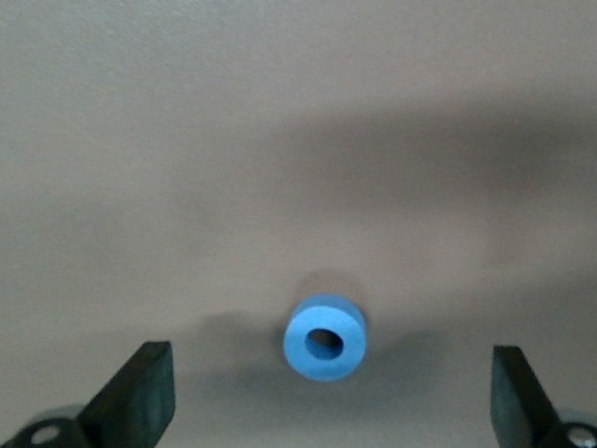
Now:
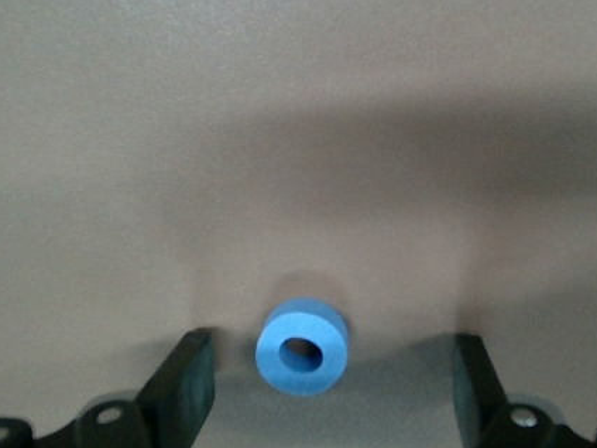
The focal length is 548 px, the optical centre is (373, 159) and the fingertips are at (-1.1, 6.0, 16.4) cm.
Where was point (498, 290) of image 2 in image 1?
[501, 284]
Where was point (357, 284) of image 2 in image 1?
[373, 280]
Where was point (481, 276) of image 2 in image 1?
[486, 271]
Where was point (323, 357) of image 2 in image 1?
[344, 346]
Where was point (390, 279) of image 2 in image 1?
[402, 274]
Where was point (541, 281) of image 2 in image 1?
[539, 275]
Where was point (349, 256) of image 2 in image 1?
[365, 255]
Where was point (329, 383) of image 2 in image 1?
[350, 369]
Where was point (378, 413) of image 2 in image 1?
[395, 396]
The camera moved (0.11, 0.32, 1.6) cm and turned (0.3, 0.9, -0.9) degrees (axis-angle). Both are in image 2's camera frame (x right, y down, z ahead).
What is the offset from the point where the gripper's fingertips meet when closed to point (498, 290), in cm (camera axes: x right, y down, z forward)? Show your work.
In image 1: (501, 284)
Lens distortion: small
Without the rotation = (501, 284) rotated by (-0.3, -0.9, 0.9) degrees = (490, 289)
Shift in x = 490 − 498 = -8 px, too small to triangulate
Estimated depth ≈ 14.8 cm
Right of the camera = (x − centre x) × depth ÷ focal length = (498 − 373) × 14.8 ÷ 548 = 3.4 cm
Down from the camera = (y − centre y) × depth ÷ focal length = (290 − 159) × 14.8 ÷ 548 = 3.5 cm
Offset = (right, down, depth) − fingertips = (3.4, 3.5, 14.8) − (-1.1, 6.0, 16.4) = (4.5, -2.5, -1.6) cm
If I closed now, would that point be between the fingertips? no
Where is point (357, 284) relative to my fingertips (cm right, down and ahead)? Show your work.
In image 1: (373, 280)
Lens distortion: small
Without the rotation = (373, 280) rotated by (-0.3, -0.9, 0.9) degrees = (362, 283)
Shift in x = 362 − 357 = 5 px, too small to triangulate
Estimated depth ≈ 14.8 cm
Right of the camera = (x − centre x) × depth ÷ focal length = (357 − 373) × 14.8 ÷ 548 = -0.4 cm
Down from the camera = (y − centre y) × depth ÷ focal length = (284 − 159) × 14.8 ÷ 548 = 3.4 cm
Offset = (right, down, depth) − fingertips = (-0.4, 3.4, 14.8) − (-1.1, 6.0, 16.4) = (0.7, -2.6, -1.6) cm
If I closed now, would that point be between the fingertips? no
